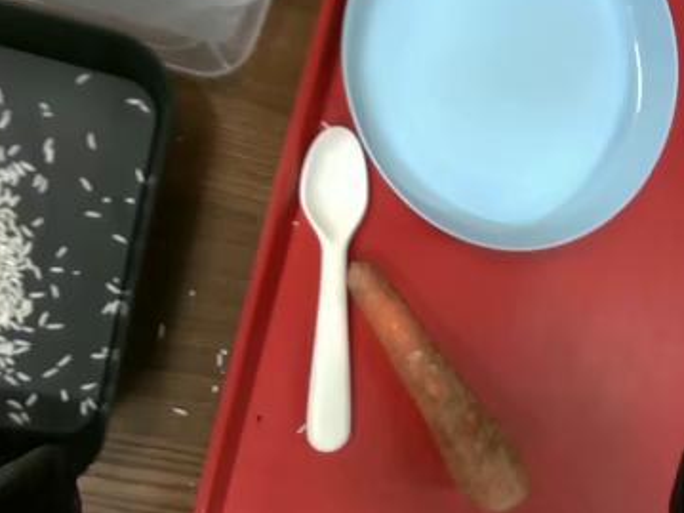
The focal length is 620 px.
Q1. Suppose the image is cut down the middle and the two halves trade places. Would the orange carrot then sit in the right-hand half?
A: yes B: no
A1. B

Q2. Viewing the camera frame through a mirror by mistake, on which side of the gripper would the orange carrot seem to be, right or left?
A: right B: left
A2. B

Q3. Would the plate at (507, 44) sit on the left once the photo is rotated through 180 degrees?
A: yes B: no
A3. A

